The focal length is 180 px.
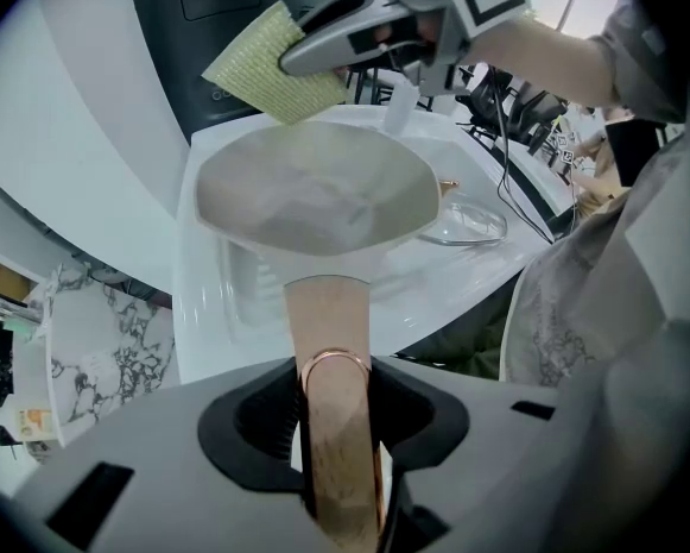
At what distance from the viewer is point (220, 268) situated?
180 mm

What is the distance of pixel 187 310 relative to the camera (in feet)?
0.491

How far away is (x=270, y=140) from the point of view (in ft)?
0.766

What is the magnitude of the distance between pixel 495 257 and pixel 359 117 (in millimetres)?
396

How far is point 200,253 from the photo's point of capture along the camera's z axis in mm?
174

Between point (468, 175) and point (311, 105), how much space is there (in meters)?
0.410

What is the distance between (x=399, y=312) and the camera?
203mm

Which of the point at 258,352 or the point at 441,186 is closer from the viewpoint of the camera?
the point at 258,352

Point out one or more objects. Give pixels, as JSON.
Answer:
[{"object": "flat wood-toned handle", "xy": [330, 321]}]

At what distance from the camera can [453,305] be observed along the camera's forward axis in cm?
21.0

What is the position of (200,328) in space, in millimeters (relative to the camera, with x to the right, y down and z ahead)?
(-149, 56, 150)

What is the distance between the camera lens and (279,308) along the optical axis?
190 millimetres

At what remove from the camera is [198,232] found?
0.181m

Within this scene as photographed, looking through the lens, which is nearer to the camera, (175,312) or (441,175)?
(175,312)

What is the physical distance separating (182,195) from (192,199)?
0.077 feet

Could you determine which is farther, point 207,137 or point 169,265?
point 169,265

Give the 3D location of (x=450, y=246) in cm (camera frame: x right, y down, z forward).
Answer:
(16.5, -4.5, 25.9)

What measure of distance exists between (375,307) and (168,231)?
356mm
